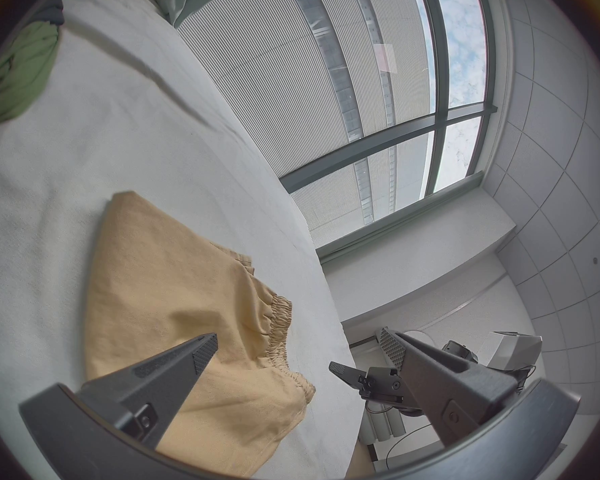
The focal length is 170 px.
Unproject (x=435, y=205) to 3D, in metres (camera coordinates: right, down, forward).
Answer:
(1.715, -0.453, 1.875)

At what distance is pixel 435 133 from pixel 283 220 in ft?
5.920

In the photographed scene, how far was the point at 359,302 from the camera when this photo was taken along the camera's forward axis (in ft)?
5.947

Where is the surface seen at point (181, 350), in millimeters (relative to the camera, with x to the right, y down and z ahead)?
(-52, 48, 59)

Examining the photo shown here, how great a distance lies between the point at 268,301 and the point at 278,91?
1.149 metres

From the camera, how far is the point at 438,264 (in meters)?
1.645

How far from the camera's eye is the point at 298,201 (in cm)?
151.7

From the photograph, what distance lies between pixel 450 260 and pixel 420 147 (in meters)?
1.265

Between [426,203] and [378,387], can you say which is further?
[426,203]

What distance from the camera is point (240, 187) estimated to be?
0.434m

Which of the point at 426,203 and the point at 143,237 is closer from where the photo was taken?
the point at 143,237

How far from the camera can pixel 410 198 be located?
6.307 ft

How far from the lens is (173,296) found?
0.111 meters

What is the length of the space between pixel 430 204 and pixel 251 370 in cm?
244.0

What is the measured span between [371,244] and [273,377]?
2052 mm

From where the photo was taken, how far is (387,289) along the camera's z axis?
1759mm

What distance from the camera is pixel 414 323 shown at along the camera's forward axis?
2008 millimetres

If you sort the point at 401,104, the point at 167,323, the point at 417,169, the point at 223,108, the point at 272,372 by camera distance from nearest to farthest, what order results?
the point at 167,323
the point at 272,372
the point at 223,108
the point at 401,104
the point at 417,169

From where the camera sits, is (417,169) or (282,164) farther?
(417,169)

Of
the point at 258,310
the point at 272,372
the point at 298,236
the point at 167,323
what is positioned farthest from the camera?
the point at 298,236

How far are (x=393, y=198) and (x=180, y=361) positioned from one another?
215.2 cm

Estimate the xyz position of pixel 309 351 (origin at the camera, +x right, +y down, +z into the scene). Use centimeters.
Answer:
(2.5, 26.4, 36.7)

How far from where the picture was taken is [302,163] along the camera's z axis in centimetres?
133.4
